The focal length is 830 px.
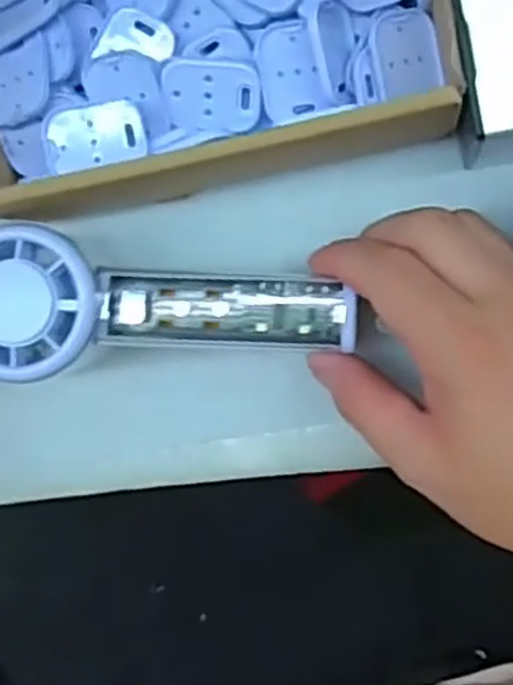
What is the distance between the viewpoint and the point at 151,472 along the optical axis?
1.212 ft

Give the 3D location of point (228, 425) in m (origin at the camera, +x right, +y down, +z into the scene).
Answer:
(-0.011, 0.034, 0.351)

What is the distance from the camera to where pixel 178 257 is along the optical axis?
358 mm

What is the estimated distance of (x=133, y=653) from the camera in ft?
1.436

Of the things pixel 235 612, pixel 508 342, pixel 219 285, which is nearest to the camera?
pixel 508 342

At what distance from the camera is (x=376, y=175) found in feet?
1.115

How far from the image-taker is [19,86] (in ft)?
1.063

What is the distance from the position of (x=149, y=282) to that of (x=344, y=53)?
0.388 feet

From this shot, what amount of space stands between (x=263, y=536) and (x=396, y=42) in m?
0.275

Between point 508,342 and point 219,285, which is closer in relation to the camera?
point 508,342

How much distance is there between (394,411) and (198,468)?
100 millimetres

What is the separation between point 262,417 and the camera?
0.349 m

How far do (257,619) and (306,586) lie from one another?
3.6 centimetres

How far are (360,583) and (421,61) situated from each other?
319mm

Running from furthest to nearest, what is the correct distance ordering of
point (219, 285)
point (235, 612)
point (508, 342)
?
1. point (235, 612)
2. point (219, 285)
3. point (508, 342)

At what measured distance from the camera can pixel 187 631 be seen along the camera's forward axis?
1.459 feet

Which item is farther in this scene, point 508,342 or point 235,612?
point 235,612

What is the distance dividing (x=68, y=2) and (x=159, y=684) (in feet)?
1.070

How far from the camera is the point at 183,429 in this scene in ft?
1.173

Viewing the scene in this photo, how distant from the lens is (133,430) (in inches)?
14.35

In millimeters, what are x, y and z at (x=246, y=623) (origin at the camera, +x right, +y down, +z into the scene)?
(-4, 149, 456)

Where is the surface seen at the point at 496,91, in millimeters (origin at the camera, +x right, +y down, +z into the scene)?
(79, -83, 261)
